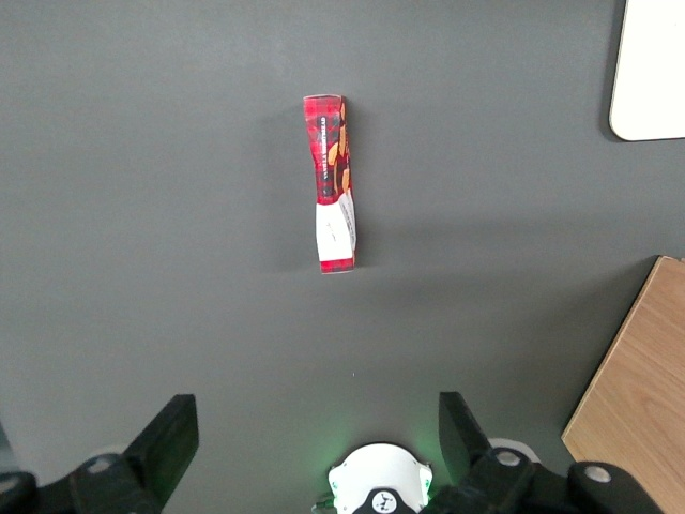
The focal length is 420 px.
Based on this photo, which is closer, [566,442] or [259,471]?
[566,442]

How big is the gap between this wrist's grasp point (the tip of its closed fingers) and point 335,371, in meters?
0.547

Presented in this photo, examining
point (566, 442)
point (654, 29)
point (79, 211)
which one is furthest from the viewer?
point (566, 442)

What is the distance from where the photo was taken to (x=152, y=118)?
1.854 ft

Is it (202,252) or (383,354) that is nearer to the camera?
(202,252)

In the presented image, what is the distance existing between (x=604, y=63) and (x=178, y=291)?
68.0 centimetres

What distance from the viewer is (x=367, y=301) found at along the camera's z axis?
652mm

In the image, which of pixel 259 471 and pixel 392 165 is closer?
pixel 392 165

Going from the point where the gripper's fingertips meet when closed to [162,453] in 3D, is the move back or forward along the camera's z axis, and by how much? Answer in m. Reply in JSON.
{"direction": "back", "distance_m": 0.043}

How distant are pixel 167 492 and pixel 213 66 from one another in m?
0.545

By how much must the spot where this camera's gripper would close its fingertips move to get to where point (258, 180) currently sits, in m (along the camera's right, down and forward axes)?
(-0.112, -0.170, 0.429)

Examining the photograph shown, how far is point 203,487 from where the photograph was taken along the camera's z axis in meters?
0.787

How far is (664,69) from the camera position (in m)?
0.532

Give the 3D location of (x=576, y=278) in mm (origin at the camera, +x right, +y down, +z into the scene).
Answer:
(355, 25, 635)

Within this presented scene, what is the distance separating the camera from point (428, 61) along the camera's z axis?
53.7cm

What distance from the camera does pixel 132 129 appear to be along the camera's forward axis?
1.871 ft

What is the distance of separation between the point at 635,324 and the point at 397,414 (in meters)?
0.402

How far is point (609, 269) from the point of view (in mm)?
629

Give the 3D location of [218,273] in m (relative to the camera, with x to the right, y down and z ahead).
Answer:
(-0.195, 0.017, 0.640)

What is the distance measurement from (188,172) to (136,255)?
0.516ft

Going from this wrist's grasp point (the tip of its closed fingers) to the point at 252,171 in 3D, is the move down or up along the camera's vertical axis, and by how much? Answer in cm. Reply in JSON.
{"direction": "up", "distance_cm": 18.1}

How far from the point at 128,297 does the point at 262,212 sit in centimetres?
26.1

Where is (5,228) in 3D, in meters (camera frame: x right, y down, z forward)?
(-0.510, -0.051, 0.620)

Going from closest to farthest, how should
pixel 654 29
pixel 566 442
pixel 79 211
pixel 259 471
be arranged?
pixel 654 29 < pixel 79 211 < pixel 566 442 < pixel 259 471

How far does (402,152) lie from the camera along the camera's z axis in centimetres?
57.6

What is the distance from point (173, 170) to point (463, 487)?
0.596 metres

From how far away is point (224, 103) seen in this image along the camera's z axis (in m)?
0.558
